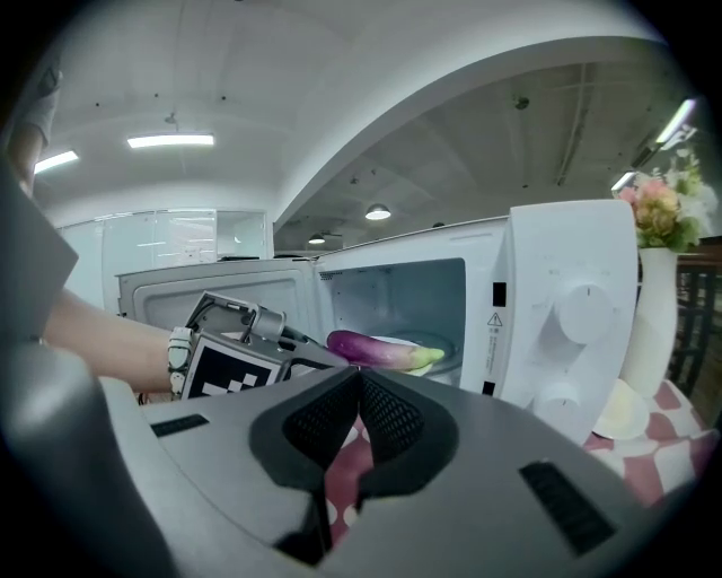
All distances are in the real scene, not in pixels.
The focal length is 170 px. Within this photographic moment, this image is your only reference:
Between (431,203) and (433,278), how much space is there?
5.27 metres

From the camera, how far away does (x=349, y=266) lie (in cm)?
28.2

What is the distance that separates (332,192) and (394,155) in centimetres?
165.1

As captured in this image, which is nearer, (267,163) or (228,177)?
(228,177)

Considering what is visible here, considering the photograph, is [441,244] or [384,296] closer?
[441,244]

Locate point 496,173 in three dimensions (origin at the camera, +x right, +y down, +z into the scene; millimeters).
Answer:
(3139, -2659, 2921)

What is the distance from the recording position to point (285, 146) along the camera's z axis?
2.37m

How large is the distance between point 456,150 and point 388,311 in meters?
3.81

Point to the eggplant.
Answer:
[378, 348]

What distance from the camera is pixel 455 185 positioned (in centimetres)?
375.0

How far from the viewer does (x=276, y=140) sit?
7.320 ft

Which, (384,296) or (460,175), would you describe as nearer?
(384,296)

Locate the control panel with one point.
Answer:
(564,316)

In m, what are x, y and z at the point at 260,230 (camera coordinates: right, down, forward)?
(-2.028, -1.110, 2.985)

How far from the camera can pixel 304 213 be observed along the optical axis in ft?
14.59

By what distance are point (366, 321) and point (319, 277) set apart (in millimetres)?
199

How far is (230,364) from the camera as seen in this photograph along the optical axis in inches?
3.48

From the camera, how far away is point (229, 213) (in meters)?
2.55

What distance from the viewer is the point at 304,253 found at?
5.38m
